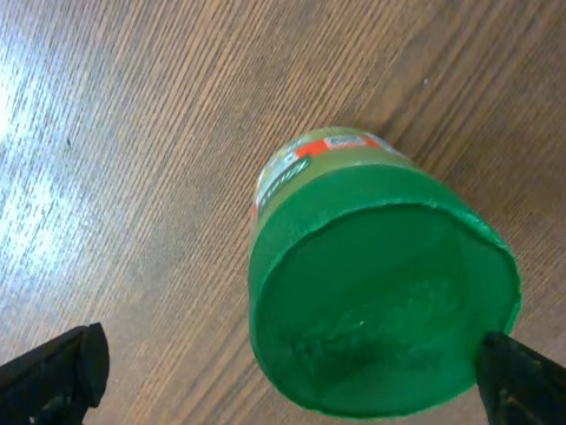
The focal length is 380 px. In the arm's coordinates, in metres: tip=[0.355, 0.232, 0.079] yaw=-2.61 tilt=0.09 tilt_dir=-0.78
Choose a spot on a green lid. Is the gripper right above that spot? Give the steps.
Green lid: pixel (383, 275)
Going straight down, the gripper lands at: (283, 351)
Gap right in the image ≈ 0.023 m
Gap up in the image ≈ 0.020 m
Image right, in the arm's axes = (cos(yaw), sin(yaw)) = (cos(-2.61), sin(-2.61)) = (-0.862, -0.507)
Image up, in the arm's axes = (-sin(yaw), cos(yaw)) = (0.507, -0.862)
Move = gap right · image right + gap up · image up = 0.023 · (-0.862, -0.507) + 0.020 · (0.507, -0.862) = (-0.010, -0.029) m
Target = tip + move = (0.355, 0.232) + (-0.010, -0.029) = (0.345, 0.203) m
Distance to move = √((-0.010)² + (-0.029)²) = 0.031 m
Lined up (within 0.02 m)? 0.031 ≥ 0.02, so no
